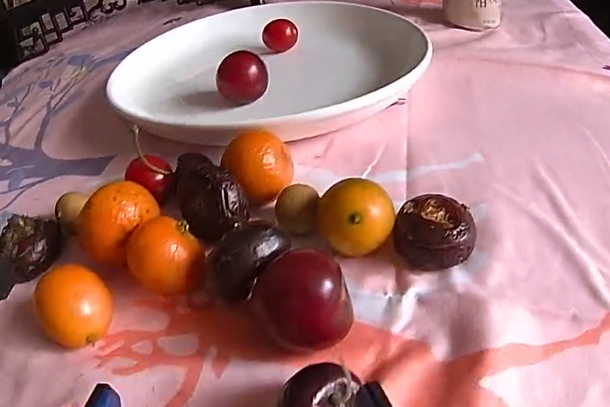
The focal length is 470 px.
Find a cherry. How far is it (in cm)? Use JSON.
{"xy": [240, 75], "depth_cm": 30.7}
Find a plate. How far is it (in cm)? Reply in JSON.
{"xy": [359, 58], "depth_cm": 35.8}
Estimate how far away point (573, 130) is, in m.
0.252
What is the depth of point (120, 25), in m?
0.596
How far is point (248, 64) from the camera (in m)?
0.308
